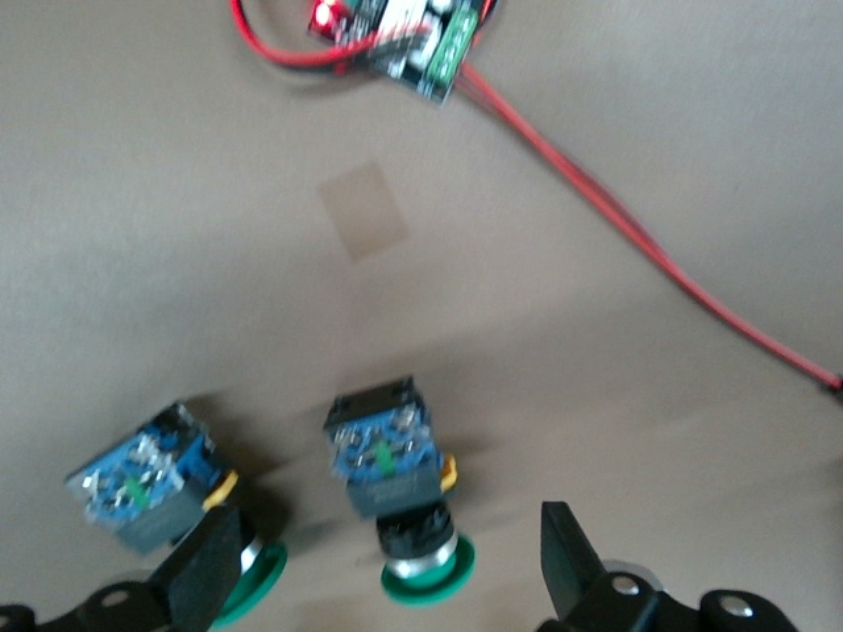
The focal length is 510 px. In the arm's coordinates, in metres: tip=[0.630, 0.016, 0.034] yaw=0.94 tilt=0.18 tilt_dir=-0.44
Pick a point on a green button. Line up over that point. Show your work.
Green button: pixel (391, 490)
Where the gripper would land: (394, 481)
Offset right in the image: about -0.001 m
Offset up in the image: about -0.005 m
Image right, in the arm's axes = (cos(yaw), sin(yaw)) = (cos(0.94), sin(0.94)) = (0.590, 0.808)
Image up, in the arm's axes = (-sin(yaw), cos(yaw)) = (-0.808, 0.590)
Move = offset right * image right + offset up * image up = -0.001 * (0.590, 0.808) + (-0.005) * (-0.808, 0.590) = (0.003, -0.004) m
New position = tip + move = (0.630, 0.016) + (0.003, -0.004) = (0.633, 0.012) m
Distance to move = sqrt(0.003^2 + (-0.004)^2) = 0.005 m
Lined up already (within 0.02 m)? 0.005 < 0.02, so yes
